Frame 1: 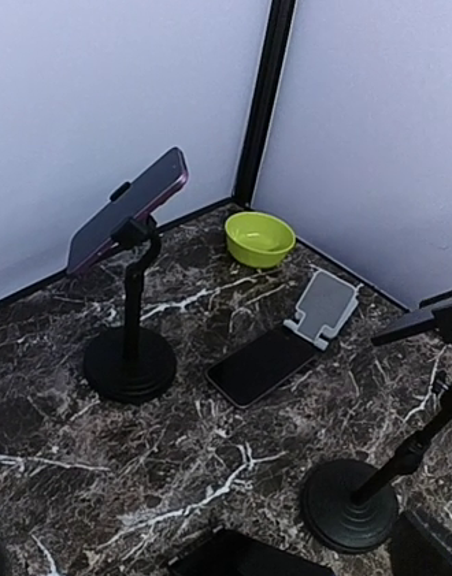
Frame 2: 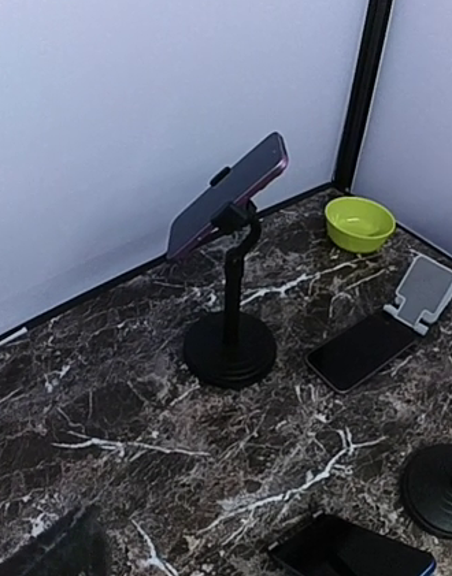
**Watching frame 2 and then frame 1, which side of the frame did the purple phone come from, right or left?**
Right.

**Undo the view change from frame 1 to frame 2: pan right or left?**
Right.

